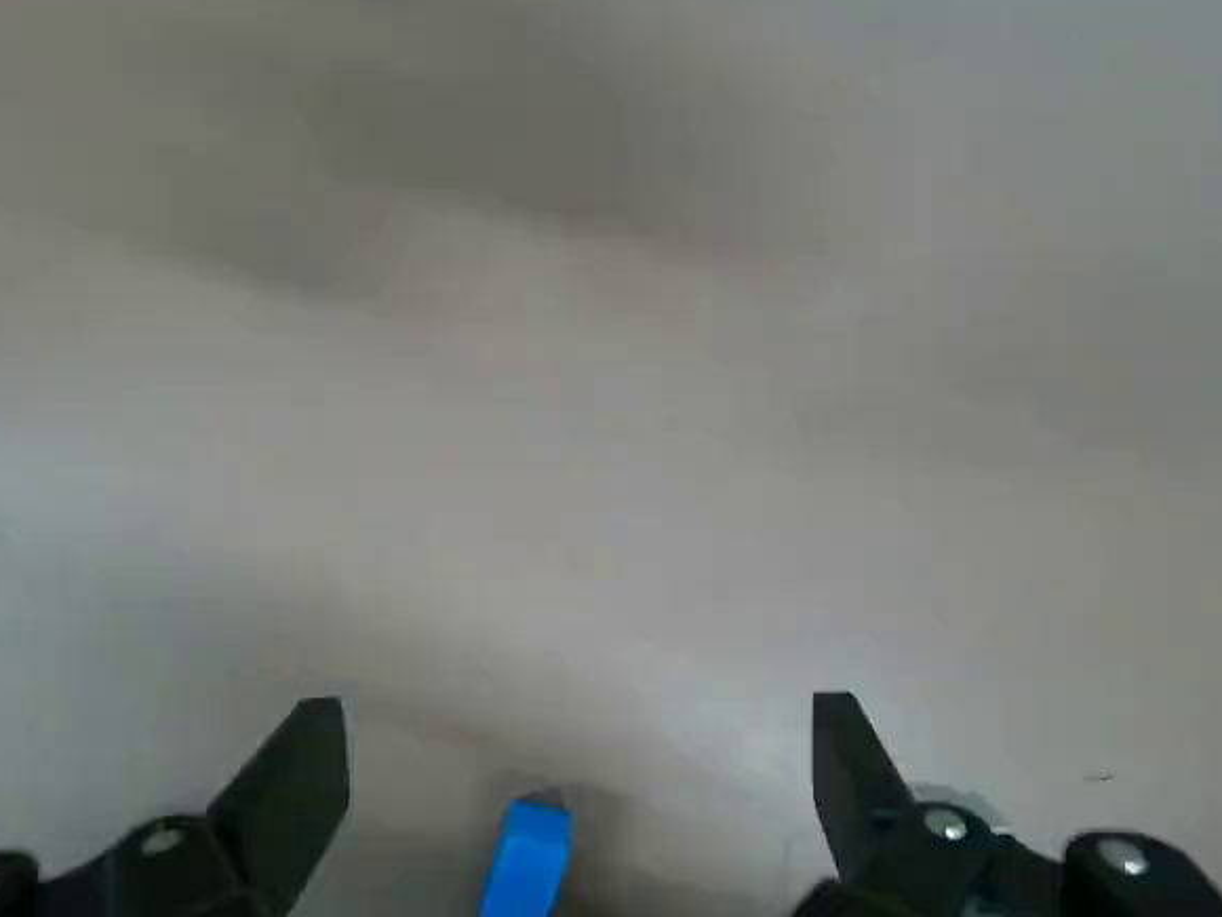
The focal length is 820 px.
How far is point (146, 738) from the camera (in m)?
0.255
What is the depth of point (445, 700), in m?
0.257
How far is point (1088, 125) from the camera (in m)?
0.235
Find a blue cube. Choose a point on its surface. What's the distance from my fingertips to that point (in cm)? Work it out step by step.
Where the fingertips would meet: at (585, 700), depth ≈ 15.6 cm
Blue cube: at (527, 854), depth ≈ 23.9 cm
Forward = object depth − fingertip depth = 23.9 − 15.6 = 8.3 cm
Right of the fingertips ≈ -2.2 cm
Down from the fingertips ≈ 7.5 cm
Straight-line distance = √(forward² + right² + down²) = √(8.3² + (-2.2)² + 7.5²) = 11.4 cm
